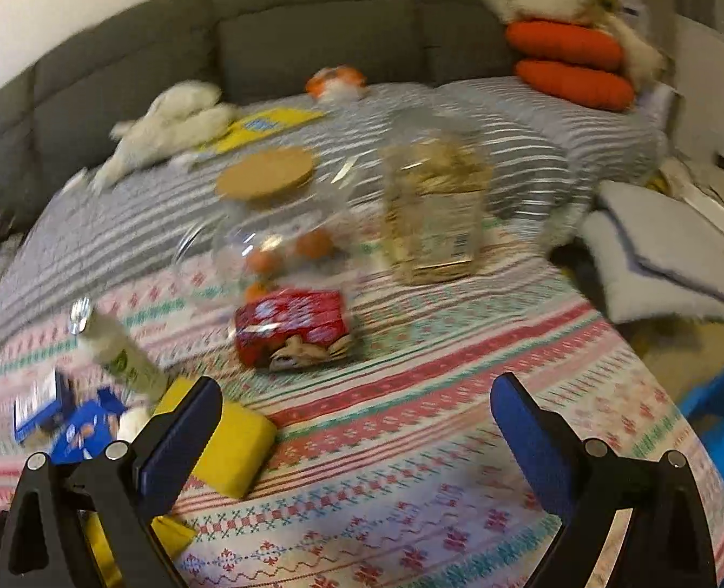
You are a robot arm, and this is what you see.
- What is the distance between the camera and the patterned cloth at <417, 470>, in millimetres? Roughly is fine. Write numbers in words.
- one hundred ninety-five millimetres
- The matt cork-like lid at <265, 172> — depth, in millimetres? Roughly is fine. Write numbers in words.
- two hundred thirty-eight millimetres
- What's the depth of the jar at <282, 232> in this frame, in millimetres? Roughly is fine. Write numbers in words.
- two hundred forty-eight millimetres
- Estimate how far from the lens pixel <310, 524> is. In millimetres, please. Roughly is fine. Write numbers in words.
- one hundred seventy-three millimetres
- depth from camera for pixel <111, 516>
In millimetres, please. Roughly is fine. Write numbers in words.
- forty-one millimetres
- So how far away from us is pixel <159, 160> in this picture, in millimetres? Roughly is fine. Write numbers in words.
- four hundred sixty-six millimetres
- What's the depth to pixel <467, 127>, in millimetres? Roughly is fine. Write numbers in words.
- two hundred thirty-two millimetres
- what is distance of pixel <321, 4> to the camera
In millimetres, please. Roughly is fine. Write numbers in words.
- six hundred thirty-three millimetres
